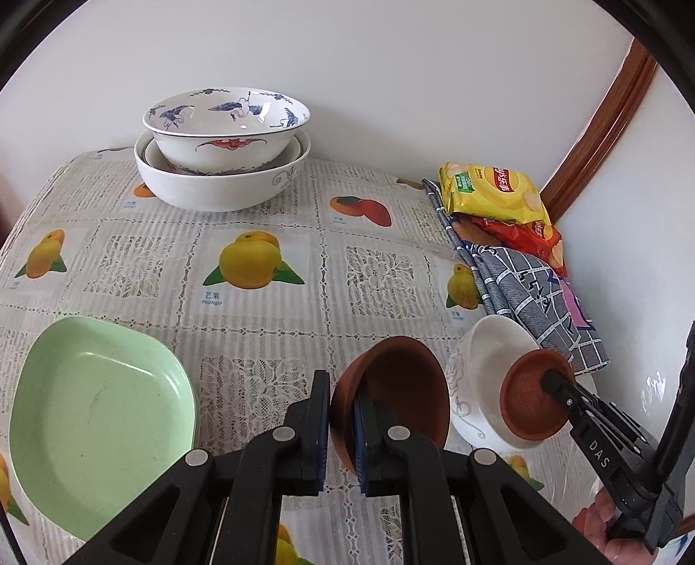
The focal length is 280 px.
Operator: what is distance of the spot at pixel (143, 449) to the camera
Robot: 4.6 in
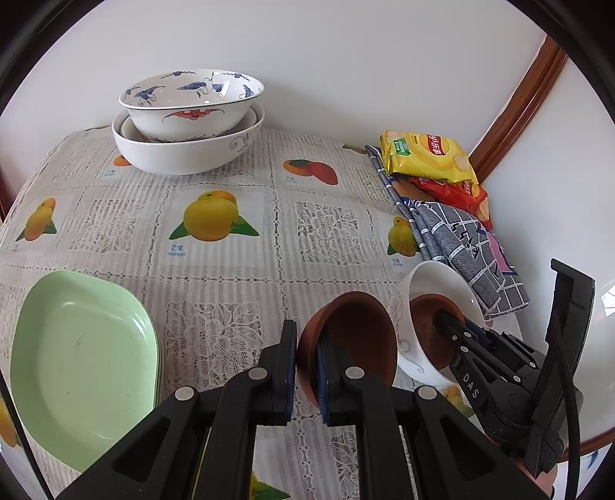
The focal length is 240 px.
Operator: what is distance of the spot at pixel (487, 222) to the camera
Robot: 14.4 in
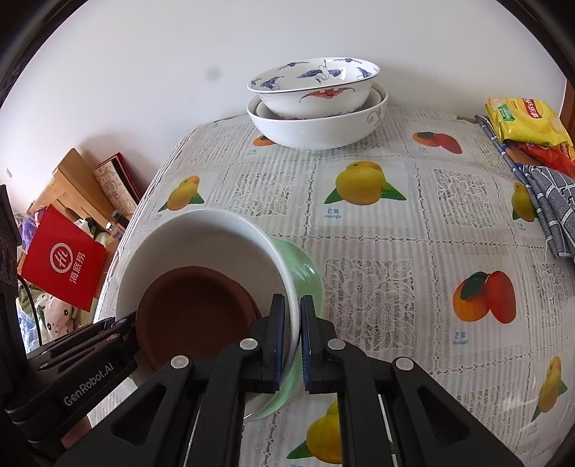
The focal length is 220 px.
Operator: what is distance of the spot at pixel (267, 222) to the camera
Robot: 9.1 in
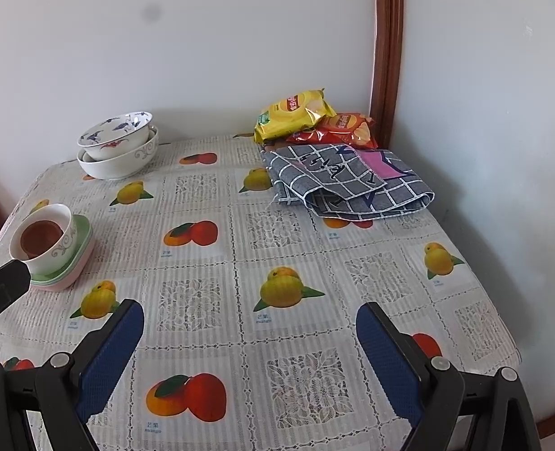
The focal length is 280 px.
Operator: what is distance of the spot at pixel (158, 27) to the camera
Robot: 18.8 in
